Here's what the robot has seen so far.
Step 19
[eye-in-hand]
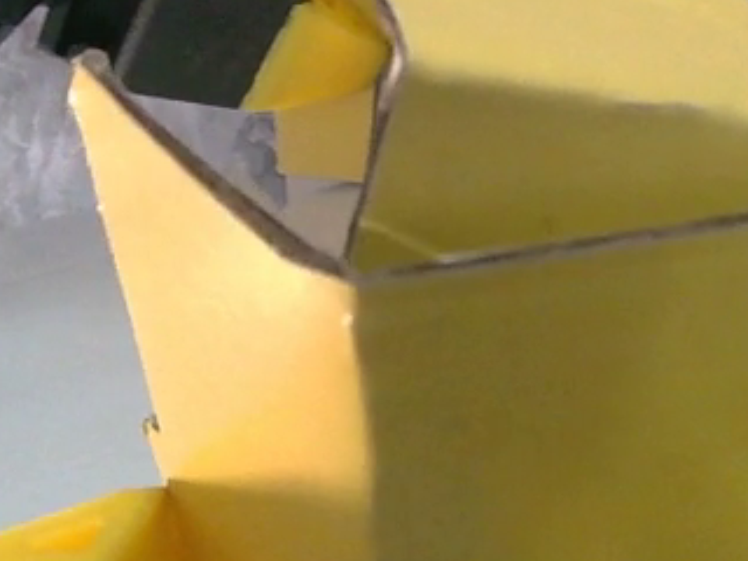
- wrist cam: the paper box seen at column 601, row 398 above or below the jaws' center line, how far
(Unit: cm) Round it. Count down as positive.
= -4
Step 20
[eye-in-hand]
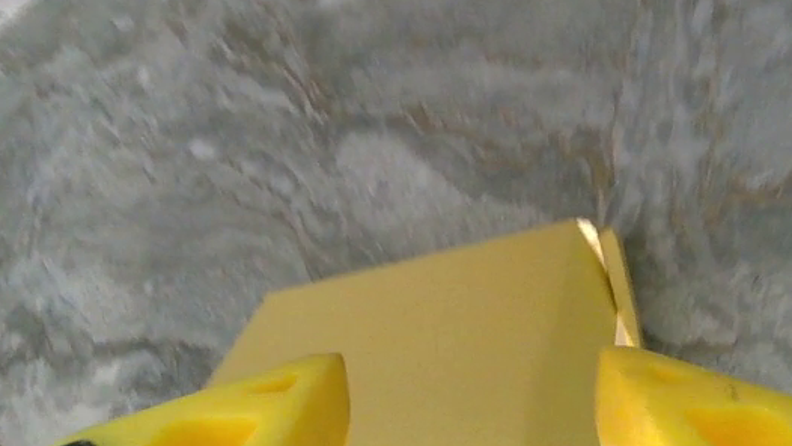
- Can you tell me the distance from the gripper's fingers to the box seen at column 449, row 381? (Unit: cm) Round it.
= 10
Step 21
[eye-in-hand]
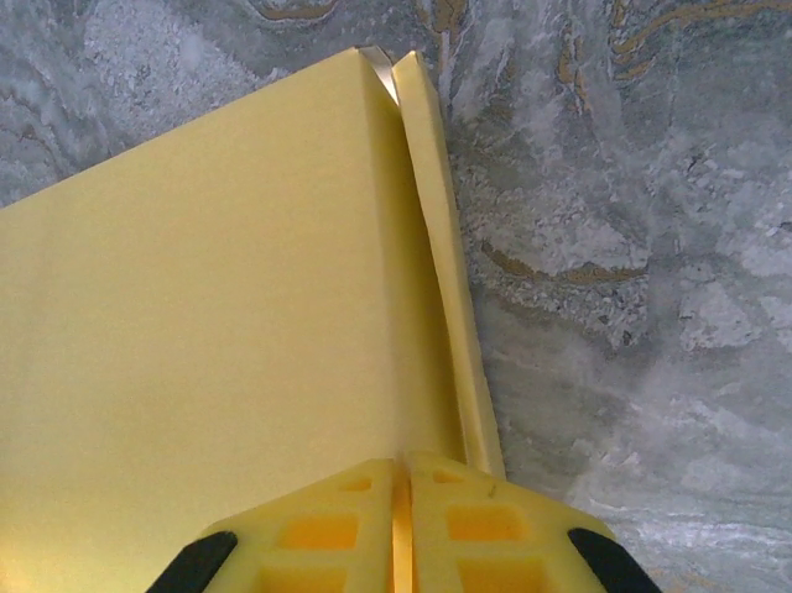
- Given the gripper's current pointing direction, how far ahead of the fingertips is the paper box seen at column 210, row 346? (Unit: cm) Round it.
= 4
